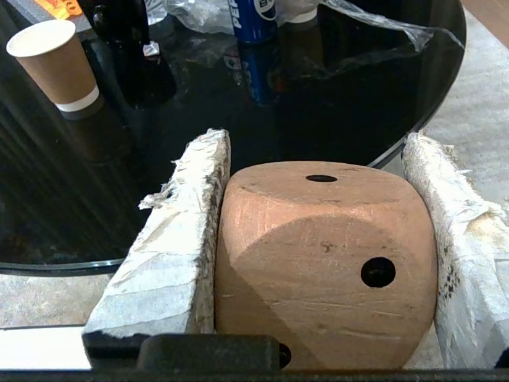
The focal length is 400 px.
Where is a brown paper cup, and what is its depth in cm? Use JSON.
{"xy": [44, 47], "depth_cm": 45.8}
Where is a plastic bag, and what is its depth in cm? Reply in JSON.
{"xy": [195, 4], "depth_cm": 60.0}
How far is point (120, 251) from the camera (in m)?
0.37
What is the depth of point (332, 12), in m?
0.61
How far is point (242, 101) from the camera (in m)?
0.50
